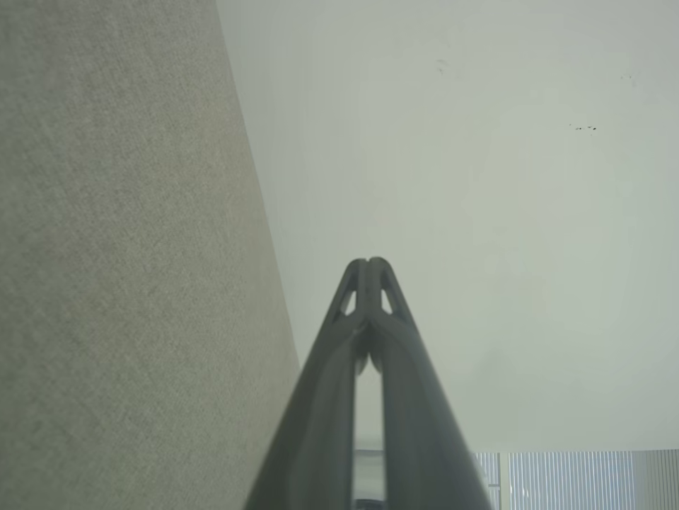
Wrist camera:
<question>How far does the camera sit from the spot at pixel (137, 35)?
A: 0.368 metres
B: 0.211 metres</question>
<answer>B</answer>
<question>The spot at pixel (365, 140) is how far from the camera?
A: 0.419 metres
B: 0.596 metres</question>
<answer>B</answer>
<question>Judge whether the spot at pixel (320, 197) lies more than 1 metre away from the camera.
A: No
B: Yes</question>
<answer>A</answer>
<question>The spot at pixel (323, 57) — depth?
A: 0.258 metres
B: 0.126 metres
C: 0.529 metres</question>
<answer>C</answer>
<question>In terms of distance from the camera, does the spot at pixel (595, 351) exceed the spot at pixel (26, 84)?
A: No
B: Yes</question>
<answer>B</answer>
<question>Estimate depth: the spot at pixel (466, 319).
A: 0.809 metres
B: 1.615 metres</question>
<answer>A</answer>
